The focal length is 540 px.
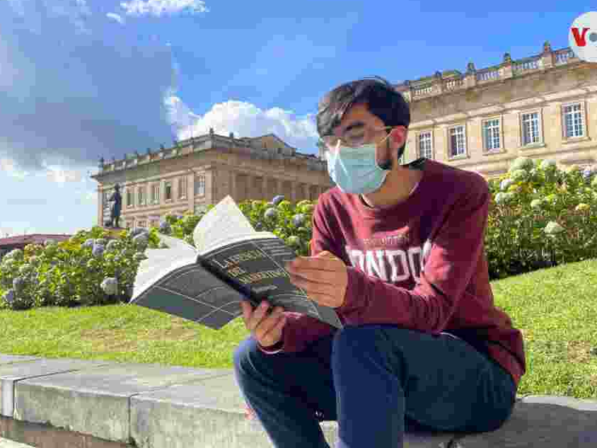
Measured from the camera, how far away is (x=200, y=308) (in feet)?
4.74

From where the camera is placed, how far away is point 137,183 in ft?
178

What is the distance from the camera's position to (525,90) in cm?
3013

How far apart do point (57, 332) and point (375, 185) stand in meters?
5.98

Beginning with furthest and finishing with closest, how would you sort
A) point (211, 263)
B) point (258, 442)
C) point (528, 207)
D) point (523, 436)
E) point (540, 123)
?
point (540, 123), point (528, 207), point (258, 442), point (523, 436), point (211, 263)

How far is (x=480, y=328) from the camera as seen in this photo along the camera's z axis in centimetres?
155

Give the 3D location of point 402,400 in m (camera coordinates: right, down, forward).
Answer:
(0.25, 0.42, 1.29)

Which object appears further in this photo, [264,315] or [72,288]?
[72,288]

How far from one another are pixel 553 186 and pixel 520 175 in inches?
17.7

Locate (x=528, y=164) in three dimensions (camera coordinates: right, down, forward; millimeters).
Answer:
(3166, -819, 7524)

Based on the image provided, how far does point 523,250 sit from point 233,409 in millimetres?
5829

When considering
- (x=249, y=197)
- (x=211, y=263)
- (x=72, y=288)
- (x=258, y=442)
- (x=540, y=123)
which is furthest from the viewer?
(x=249, y=197)

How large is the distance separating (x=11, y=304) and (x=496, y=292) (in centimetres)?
792

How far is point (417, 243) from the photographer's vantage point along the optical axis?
1.57m

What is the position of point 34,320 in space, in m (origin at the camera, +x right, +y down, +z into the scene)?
(-3.70, 1.36, 7.59)

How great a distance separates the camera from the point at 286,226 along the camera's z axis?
7917 mm

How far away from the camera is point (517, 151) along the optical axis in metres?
31.1

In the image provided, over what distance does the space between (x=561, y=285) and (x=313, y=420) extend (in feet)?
13.5

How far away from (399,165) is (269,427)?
896mm

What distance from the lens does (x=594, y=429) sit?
1.44m

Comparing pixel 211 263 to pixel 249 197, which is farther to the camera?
pixel 249 197

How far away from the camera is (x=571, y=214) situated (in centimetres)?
673

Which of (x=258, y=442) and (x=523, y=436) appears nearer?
(x=523, y=436)
